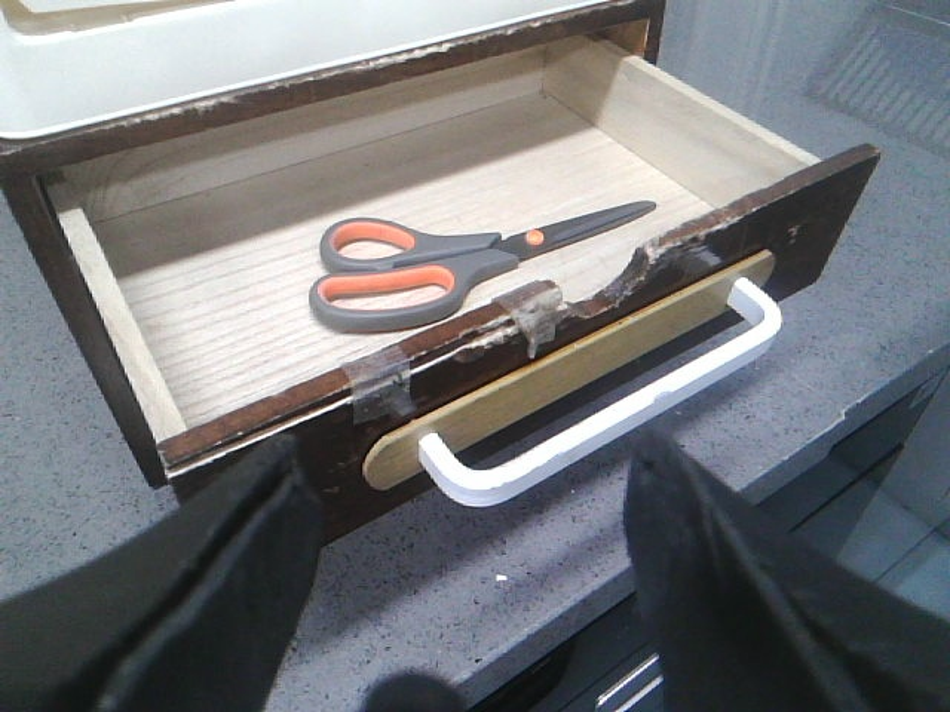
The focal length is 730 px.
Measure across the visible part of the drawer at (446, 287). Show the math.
Real size ~ 36.3 cm
Opposite edges: (97, 375), (864, 182)
Size in pixels = sqrt((864 - 97)**2 + (375 - 182)**2) = 791 px
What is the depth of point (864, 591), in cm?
7.3
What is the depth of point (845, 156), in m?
0.312
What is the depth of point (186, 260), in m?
0.365
